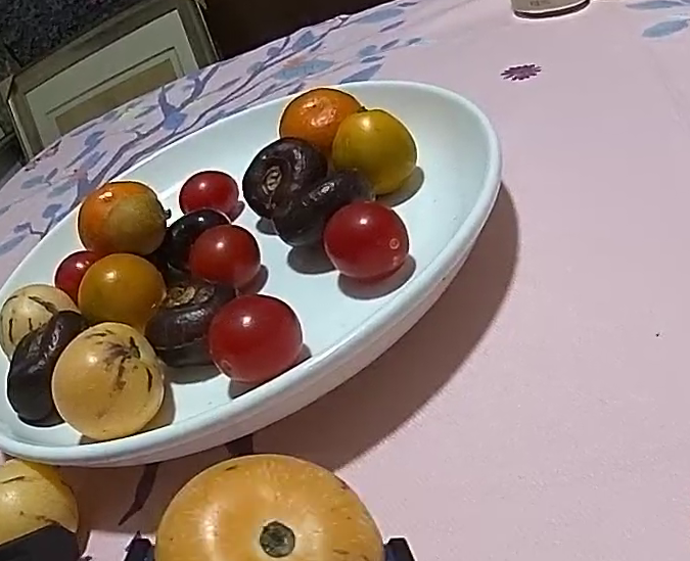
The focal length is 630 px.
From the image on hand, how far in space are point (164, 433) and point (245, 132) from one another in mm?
246

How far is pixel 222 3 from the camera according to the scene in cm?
135.0

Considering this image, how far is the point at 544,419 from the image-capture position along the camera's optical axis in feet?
0.555

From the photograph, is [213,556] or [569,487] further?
[569,487]

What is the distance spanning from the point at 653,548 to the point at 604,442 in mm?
35

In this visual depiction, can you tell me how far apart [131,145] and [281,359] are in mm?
429

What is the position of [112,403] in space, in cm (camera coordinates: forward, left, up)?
(19.3, 7.6, -3.9)

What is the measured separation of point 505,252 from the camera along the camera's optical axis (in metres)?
0.236

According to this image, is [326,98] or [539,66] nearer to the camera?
[326,98]

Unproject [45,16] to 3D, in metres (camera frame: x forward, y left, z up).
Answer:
(1.530, 0.804, 0.785)

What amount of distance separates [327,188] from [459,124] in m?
0.073

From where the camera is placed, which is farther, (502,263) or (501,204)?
(501,204)

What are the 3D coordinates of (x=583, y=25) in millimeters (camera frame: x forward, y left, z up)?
(422, -179, 196)

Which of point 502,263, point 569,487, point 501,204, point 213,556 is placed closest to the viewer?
point 213,556

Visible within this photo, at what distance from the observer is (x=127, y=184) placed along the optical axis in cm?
31.8

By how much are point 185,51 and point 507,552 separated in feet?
4.727

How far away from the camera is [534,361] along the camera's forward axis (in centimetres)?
18.8

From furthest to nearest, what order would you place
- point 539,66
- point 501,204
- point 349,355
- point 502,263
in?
point 539,66 > point 501,204 > point 502,263 > point 349,355

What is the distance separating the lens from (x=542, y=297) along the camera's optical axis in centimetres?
21.0

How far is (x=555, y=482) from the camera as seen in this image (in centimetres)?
15.1

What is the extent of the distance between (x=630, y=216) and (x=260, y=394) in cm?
15.9

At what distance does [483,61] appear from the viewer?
414mm

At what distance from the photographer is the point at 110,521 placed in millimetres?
196
